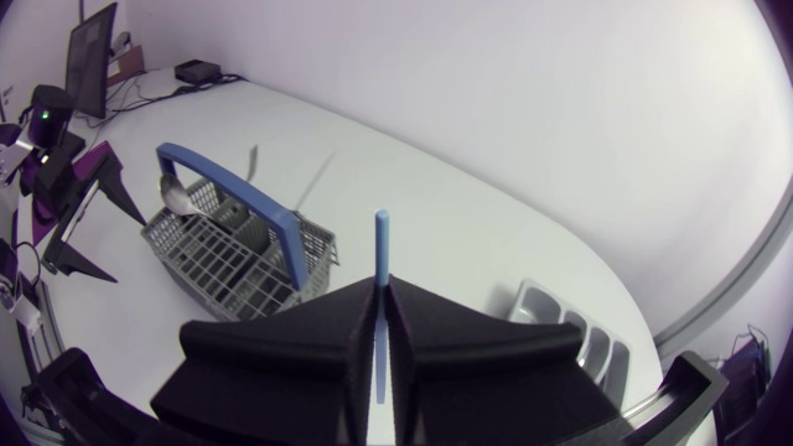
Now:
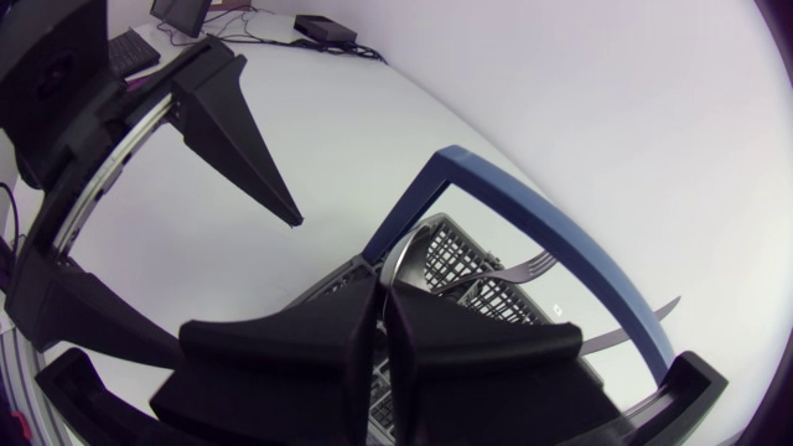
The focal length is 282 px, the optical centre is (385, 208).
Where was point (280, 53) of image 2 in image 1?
[167, 106]
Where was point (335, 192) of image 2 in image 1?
hidden
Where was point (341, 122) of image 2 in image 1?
[206, 141]
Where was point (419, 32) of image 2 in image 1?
[260, 48]
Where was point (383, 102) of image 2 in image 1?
[239, 114]
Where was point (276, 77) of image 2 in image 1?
[164, 126]
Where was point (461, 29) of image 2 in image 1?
[284, 33]
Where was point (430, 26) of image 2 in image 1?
[265, 40]
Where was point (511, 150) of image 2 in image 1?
[347, 110]
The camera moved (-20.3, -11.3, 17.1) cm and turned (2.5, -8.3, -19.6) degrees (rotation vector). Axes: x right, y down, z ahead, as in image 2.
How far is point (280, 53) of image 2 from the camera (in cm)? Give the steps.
Same point in image 1: (167, 106)
Lens distortion: too large to triangulate
Estimated depth ≈ 63.7 cm
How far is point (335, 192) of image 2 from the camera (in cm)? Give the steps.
Same point in image 1: hidden, so can't triangulate
Estimated depth ≈ 36.4 cm
